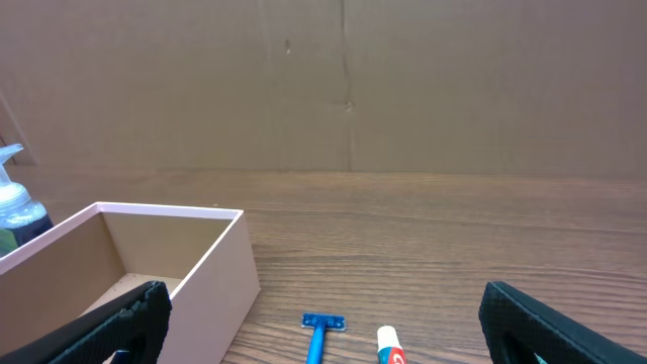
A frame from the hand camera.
Question: Quick check: fingertips to the blue razor, along the approach axis, how far?
Answer: 15.6 cm.

Question: How much should the claw move across and up or down to aim at the blue razor?
Answer: 0.0 cm to the right and 18.1 cm down.

